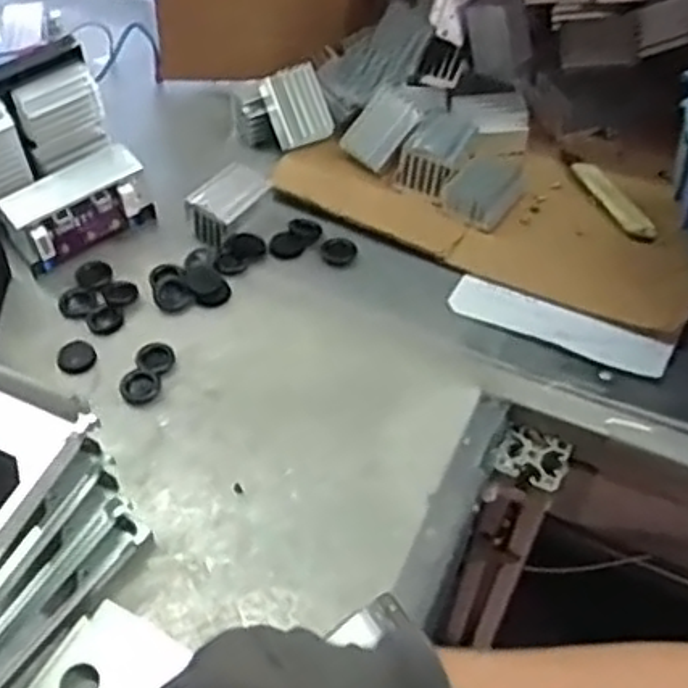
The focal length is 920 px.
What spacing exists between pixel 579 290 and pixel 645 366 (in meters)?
0.08

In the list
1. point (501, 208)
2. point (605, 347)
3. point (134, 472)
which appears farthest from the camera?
point (501, 208)

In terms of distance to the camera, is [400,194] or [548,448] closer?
[548,448]

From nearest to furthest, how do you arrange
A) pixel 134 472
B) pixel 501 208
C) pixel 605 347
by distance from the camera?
1. pixel 134 472
2. pixel 605 347
3. pixel 501 208

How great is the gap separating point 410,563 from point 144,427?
0.18 metres

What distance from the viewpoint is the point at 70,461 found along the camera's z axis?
480 mm

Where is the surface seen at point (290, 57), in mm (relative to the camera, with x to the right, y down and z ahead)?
(-45, -244, 773)

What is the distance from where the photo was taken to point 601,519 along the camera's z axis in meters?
0.65

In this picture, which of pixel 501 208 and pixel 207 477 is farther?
pixel 501 208

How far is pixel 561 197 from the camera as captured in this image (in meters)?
0.71

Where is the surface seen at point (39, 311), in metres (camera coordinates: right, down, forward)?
(-0.213, -0.022, 0.628)

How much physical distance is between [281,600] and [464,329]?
23.3cm

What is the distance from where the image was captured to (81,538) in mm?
486

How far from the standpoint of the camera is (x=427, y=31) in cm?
73.0

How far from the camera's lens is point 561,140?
75.5 centimetres

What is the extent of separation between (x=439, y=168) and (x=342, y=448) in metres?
0.24

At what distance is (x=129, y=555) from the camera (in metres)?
0.50

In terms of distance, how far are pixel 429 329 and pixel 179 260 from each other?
18.4 cm

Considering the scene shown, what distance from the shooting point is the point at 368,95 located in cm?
72.4

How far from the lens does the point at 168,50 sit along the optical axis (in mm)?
796

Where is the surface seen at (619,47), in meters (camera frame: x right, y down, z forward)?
(0.228, -0.247, 0.781)

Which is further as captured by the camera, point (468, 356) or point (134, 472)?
point (468, 356)

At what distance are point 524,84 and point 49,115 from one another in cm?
38.4
